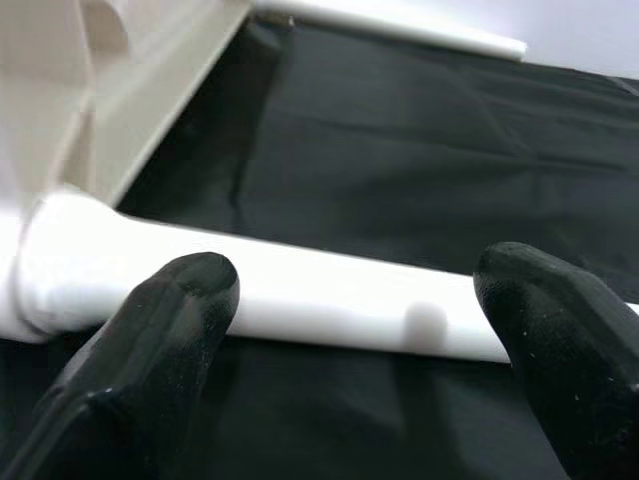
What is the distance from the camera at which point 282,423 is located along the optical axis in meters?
0.125

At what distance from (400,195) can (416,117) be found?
138mm

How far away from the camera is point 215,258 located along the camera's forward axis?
0.092 meters

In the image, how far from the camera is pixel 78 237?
0.121m

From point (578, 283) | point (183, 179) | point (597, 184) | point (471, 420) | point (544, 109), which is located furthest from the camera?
point (544, 109)

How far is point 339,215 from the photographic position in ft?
0.716

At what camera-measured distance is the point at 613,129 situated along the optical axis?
1.437 ft

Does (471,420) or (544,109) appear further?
(544,109)

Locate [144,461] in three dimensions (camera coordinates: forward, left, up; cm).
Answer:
(6.1, 2.6, -3.3)

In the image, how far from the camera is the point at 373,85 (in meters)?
0.396

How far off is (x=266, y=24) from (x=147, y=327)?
50.7 cm

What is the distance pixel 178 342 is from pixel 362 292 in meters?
0.087

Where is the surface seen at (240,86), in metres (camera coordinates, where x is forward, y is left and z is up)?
(0.331, 0.065, 0.124)

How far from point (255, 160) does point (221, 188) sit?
39mm

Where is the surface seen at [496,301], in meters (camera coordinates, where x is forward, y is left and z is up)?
(0.091, -0.039, -0.014)

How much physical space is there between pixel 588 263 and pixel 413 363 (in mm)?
145

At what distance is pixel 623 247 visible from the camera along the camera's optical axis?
0.252 m

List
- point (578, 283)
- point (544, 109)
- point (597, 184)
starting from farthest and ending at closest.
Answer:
point (544, 109) → point (597, 184) → point (578, 283)

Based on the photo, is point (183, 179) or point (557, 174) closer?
point (183, 179)

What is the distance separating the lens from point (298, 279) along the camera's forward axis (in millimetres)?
142

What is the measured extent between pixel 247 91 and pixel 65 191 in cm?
22.1

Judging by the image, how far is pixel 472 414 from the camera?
5.59 inches

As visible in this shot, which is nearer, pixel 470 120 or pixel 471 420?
pixel 471 420
